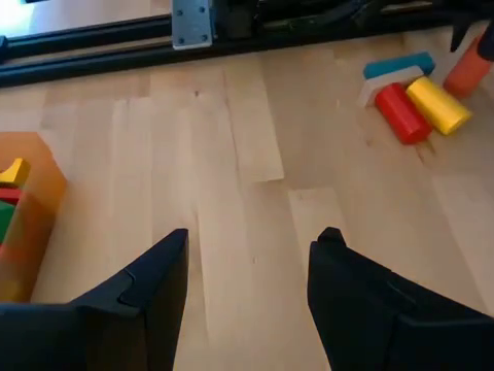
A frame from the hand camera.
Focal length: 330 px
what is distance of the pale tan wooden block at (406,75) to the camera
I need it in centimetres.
About 35.3 centimetres
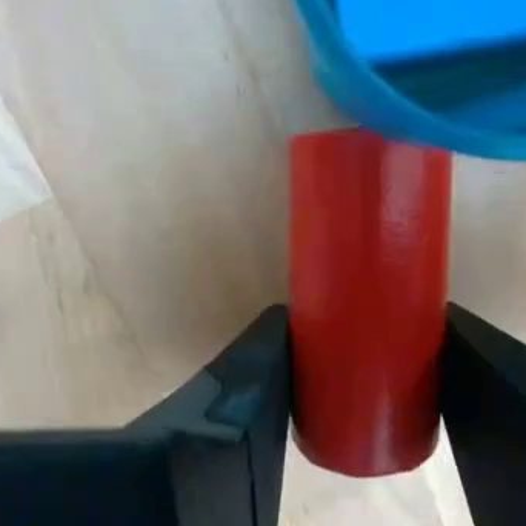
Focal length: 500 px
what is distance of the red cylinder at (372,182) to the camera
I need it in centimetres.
About 8.0 centimetres
